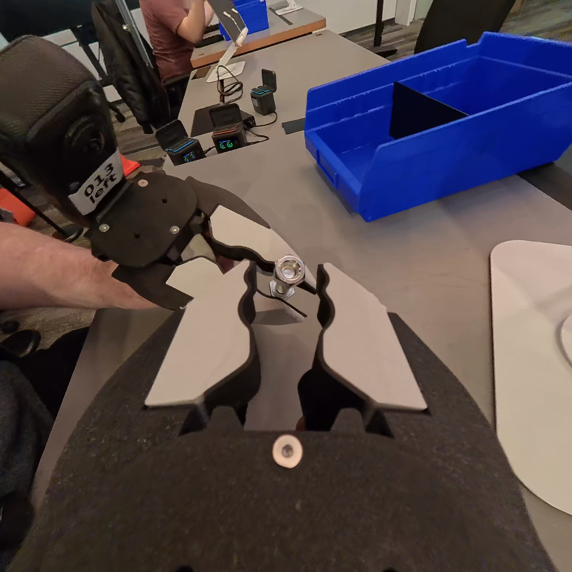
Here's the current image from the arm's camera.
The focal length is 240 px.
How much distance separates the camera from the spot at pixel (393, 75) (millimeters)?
362 mm

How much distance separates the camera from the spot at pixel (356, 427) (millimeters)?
56 mm

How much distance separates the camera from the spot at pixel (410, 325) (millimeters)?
225 mm

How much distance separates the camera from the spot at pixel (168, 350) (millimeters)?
74 mm

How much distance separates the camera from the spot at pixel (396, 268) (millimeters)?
264 mm

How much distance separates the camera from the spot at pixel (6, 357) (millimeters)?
400 mm

